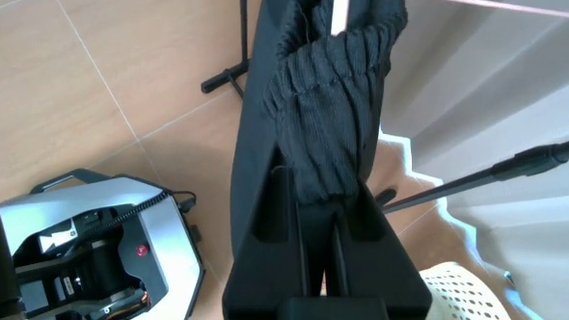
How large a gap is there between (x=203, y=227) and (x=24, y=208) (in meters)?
0.51

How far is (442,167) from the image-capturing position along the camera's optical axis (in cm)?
99.9

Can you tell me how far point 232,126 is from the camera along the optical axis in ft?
3.94

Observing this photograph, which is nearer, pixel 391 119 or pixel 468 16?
pixel 468 16

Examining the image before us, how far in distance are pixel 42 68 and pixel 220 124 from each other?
709 mm

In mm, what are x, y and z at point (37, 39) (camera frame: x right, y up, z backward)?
(-968, 474, -1192)

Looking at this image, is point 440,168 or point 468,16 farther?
point 440,168

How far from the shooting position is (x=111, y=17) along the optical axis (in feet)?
4.10

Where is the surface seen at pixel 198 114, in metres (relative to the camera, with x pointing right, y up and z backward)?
(-0.331, 0.176, -1.189)

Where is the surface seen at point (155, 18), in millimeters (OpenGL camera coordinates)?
(-532, 584, -1268)

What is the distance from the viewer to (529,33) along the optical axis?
0.57 meters

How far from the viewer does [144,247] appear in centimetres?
81.9

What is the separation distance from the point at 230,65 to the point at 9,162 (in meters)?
0.86

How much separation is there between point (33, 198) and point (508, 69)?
1.20 metres

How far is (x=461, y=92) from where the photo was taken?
30.48 inches

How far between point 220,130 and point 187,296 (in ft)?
1.96

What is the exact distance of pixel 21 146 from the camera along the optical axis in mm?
1082

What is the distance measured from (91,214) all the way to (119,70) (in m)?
0.62

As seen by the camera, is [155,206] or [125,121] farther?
[125,121]

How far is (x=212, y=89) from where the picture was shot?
1209 millimetres

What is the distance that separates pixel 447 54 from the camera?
74.8 cm
